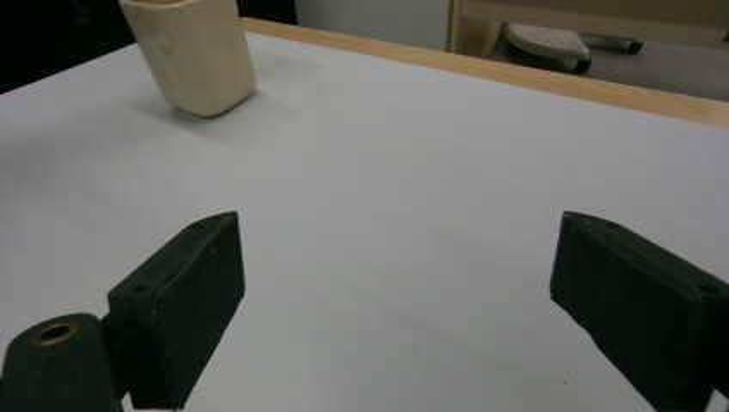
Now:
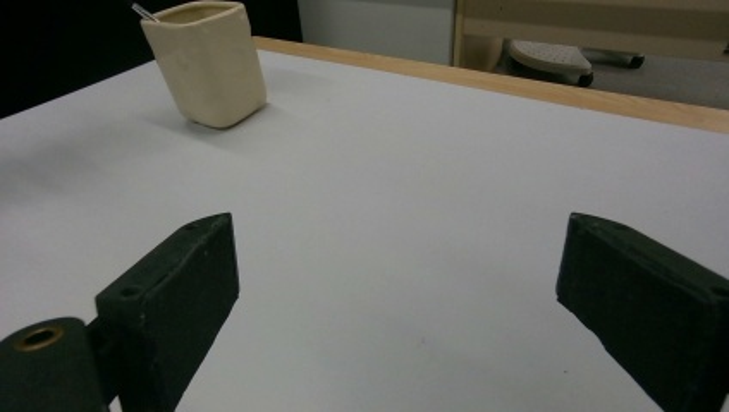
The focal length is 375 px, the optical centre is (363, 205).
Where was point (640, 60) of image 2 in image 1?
[638, 46]
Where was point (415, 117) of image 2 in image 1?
[410, 107]
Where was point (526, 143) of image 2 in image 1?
[526, 136]
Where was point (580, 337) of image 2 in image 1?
[579, 343]
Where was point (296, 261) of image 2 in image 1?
[286, 261]
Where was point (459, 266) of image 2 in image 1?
[455, 267]
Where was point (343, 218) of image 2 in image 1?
[334, 215]
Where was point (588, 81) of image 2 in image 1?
[586, 67]
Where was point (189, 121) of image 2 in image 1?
[175, 108]
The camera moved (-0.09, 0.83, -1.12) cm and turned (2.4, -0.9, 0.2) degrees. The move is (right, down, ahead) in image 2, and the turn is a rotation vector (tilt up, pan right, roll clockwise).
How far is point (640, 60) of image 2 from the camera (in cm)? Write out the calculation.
In image 1: (638, 46)
Lens distortion: small
With the camera's turn undone = (638, 46) rotated by (-2.4, 0.9, -0.2) degrees = (642, 62)
Disparity in x = 642 - 640 = 2 px, too small to triangulate
Estimated depth ~ 172.2 cm
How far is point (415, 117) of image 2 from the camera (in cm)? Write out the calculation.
In image 1: (410, 107)
Lens distortion: small
With the camera's turn undone = (410, 107) rotated by (-2.4, 0.9, -0.2) degrees = (415, 123)
Disparity in y = 123 - 117 = 6 px, too small to triangulate
Estimated depth ~ 38.4 cm
